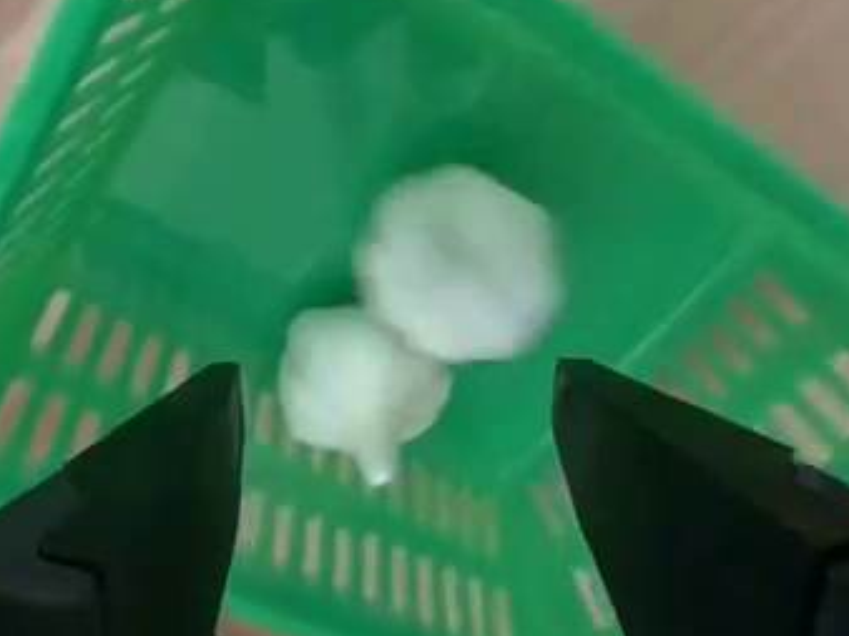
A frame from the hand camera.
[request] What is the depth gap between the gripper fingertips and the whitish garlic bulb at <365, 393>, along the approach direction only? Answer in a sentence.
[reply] In the gripper's forward direction, the gap from the tips to the whitish garlic bulb at <365, 393> measures 42 mm.
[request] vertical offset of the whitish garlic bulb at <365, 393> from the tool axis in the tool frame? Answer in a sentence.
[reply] The TCP, moving up or down in the gripper's own frame to center on the whitish garlic bulb at <365, 393>, needs to go 22 mm down.
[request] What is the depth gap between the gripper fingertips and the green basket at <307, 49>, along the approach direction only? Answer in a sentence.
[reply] In the gripper's forward direction, the gap from the tips to the green basket at <307, 49> measures 56 mm.
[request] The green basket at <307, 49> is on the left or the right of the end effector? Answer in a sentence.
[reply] Horizontally, the green basket at <307, 49> is offset from the gripper to the left.
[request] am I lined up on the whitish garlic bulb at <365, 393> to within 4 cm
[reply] Yep
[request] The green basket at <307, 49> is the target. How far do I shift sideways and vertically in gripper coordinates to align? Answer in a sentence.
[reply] The sideways and vertical offset from the gripper's axis to the green basket at <307, 49> is 12 mm left and 41 mm up.
